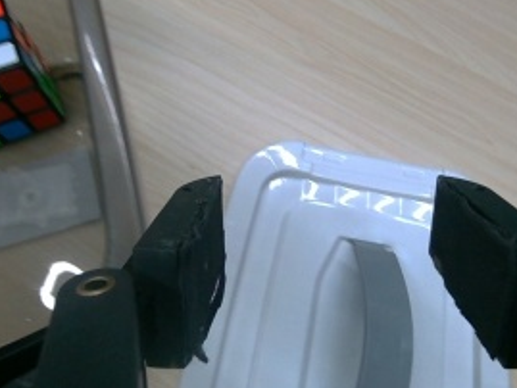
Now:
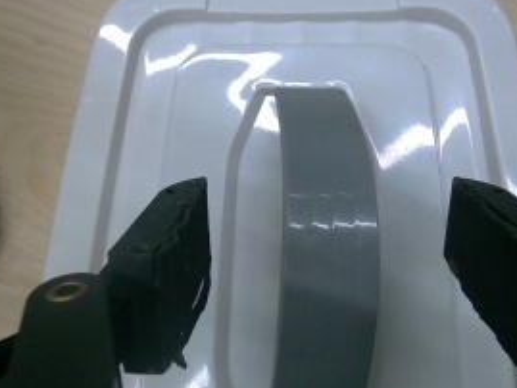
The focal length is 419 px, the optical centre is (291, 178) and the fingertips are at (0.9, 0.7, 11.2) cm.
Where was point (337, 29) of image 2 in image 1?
[392, 203]
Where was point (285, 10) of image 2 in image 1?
[362, 185]
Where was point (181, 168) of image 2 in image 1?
[282, 282]
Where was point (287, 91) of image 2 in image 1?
[358, 241]
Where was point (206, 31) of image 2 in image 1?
[308, 188]
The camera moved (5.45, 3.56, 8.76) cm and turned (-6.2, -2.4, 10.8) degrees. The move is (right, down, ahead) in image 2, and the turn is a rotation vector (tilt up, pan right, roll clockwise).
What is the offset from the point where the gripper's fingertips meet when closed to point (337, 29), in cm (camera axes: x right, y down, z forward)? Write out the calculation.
Same point in image 1: (392, 203)
Lens distortion: small
With the camera's turn undone = (392, 203) rotated by (6.2, 2.4, -10.8) degrees = (410, 137)
Disparity in y = 137 - 29 = 108 px
Pixels from centre = 137 - 178 = -41 px
Depth = (focal length · move down - pixels from centre · move ahead) / disparity = (419 · 3.56 - (-41) · 8.76) / 108 = (1491.64 - (-359.16)) / 108 = 1850.8 / 108 = 17.1 cm
Right of the camera = (x - centre x) · depth / focal length = (337 - 291) · 17.1 / 419 = 1.9 cm
Down from the camera = (y - centre y) · depth / focal length = (29 - 178) · 17.1 / 419 = -6.1 cm
From the fingertips = (right, down, depth) - fingertips = (1.9, -6.1, 17.1) - (0.9, 0.7, 11.2) = (1.0, -6.8, 5.9) cm
Would the fingertips close on that exact spot? no
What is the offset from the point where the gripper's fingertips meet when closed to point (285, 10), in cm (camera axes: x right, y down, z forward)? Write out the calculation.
Same point in image 1: (362, 185)
Lens distortion: small
With the camera's turn undone = (362, 185) rotated by (6.2, 2.4, -10.8) degrees = (376, 124)
Disparity in y = 124 - 10 = 114 px
Pixels from centre = 124 - 178 = -54 px
Depth = (focal length · move down - pixels from centre · move ahead) / disparity = (419 · 3.56 - (-54) · 8.76) / 114 = (1491.64 - (-473.04)) / 114 = 1964.68 / 114 = 17.2 cm
Right of the camera = (x - centre x) · depth / focal length = (285 - 291) · 17.2 / 419 = -0.2 cm
Down from the camera = (y - centre y) · depth / focal length = (10 - 178) · 17.2 / 419 = -6.9 cm
From the fingertips = (right, down, depth) - fingertips = (-0.2, -6.9, 17.2) - (0.9, 0.7, 11.2) = (-1.1, -7.6, 6.0) cm
Would the fingertips close on that exact spot? no
